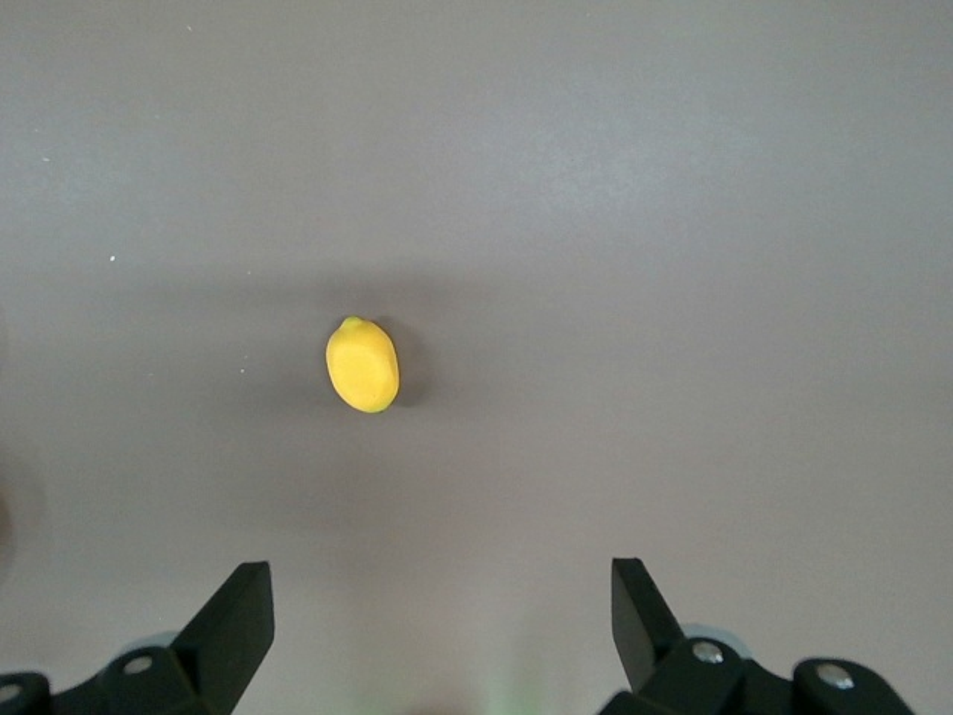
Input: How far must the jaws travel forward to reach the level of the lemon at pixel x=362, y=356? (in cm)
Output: About 35.4cm
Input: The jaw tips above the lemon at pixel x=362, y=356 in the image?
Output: No
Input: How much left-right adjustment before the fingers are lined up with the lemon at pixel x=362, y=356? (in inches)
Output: Left: 3.6in
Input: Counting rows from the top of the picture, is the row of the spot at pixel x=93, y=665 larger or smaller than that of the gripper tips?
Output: Larger
